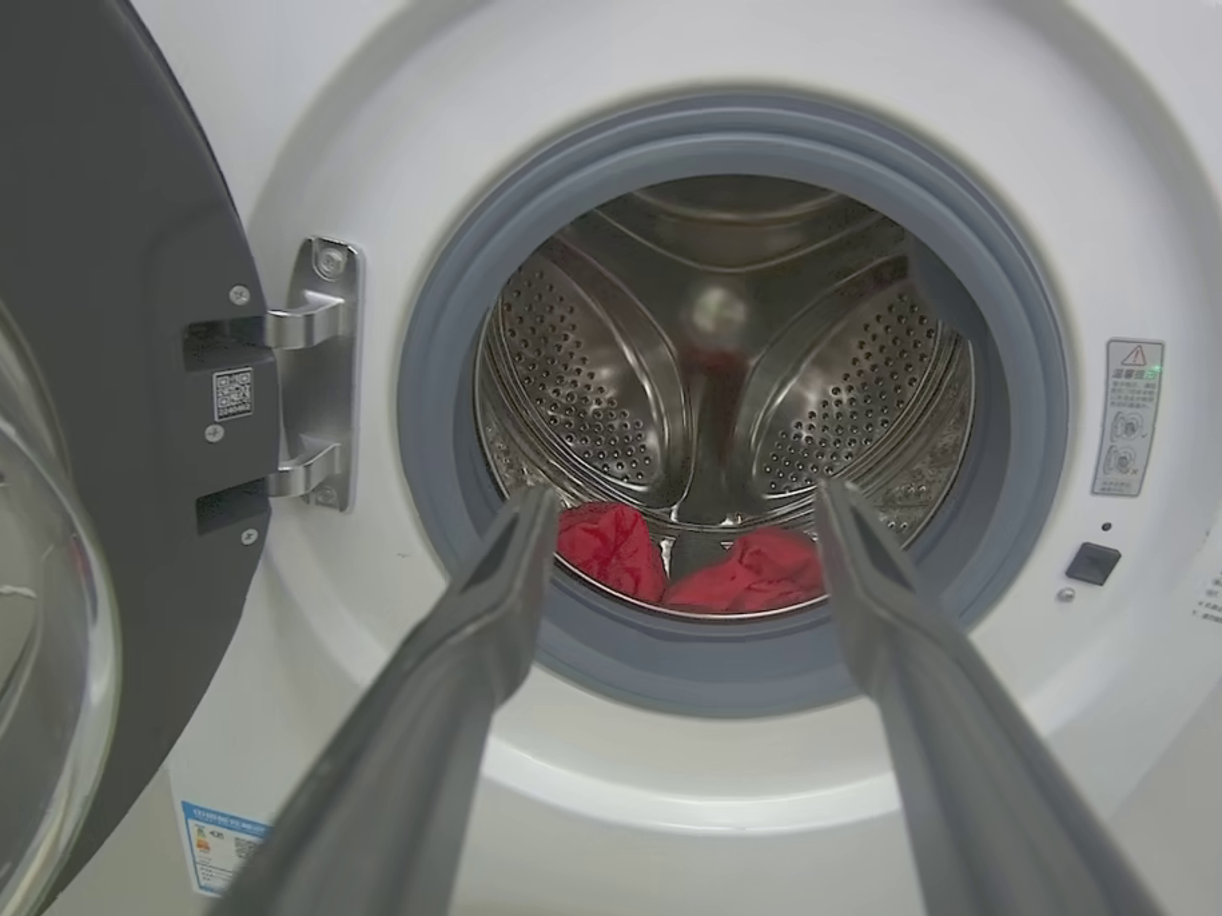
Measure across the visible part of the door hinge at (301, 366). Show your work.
Real span ≈ 12.2 cm
Edge pixels: (295, 496), (308, 239)
Apparent span = √((308 − 295)² + (496 − 239)²) = 257 px
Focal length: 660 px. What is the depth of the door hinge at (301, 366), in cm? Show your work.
Distance from the camera = focal length × real span / apparent span = 660 × 12.2 / 257 = 31.3 cm
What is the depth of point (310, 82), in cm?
26.0
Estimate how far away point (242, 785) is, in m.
0.432
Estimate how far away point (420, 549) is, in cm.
37.3
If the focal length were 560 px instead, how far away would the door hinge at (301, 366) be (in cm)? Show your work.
Distance from the camera = focal length × real span / apparent span = 560 × 12.2 / 257 = 26.6 cm
